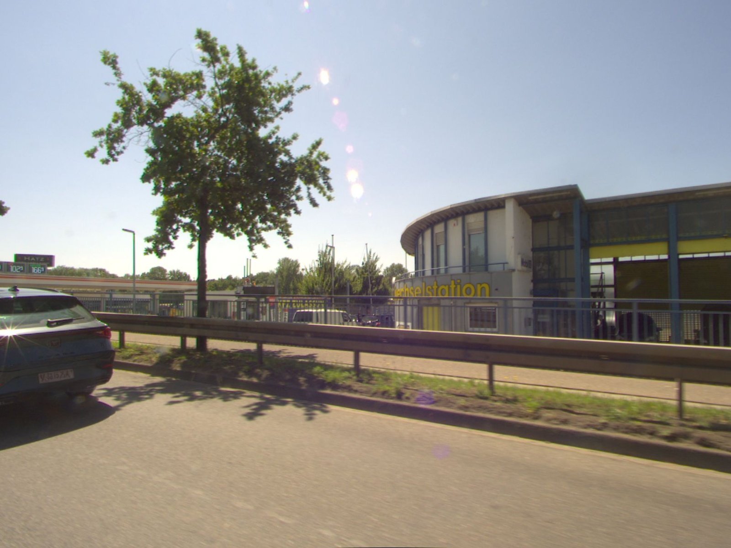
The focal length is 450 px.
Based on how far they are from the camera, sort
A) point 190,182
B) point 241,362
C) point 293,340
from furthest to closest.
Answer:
point 190,182 > point 241,362 > point 293,340

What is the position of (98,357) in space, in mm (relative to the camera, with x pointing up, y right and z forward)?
(-925, -3056, 5294)

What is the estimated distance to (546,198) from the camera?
1774 cm

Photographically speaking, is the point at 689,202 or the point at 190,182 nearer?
the point at 190,182

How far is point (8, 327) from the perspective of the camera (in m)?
4.77

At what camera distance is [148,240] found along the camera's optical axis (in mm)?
10623

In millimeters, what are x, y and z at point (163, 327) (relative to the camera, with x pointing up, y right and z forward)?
(-949, -3722, 8490)

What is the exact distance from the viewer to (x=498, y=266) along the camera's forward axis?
18.9m

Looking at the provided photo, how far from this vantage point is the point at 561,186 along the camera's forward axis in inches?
667

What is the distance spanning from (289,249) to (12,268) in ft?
148

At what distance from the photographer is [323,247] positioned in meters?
35.4

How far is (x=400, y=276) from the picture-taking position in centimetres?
2517

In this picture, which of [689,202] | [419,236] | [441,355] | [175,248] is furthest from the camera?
[419,236]

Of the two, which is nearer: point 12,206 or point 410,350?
point 410,350

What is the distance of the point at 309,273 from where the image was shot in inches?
1425

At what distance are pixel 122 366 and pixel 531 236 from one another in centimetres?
1772

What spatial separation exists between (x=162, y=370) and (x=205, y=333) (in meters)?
0.85

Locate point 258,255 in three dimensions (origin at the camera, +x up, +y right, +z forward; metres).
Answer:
(0.44, -2.67, 11.36)

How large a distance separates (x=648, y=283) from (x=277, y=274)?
21.7 meters

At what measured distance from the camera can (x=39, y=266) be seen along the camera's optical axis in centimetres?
4535

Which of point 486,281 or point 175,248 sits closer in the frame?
point 175,248

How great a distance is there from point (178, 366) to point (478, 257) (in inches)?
588

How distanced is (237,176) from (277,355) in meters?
3.60
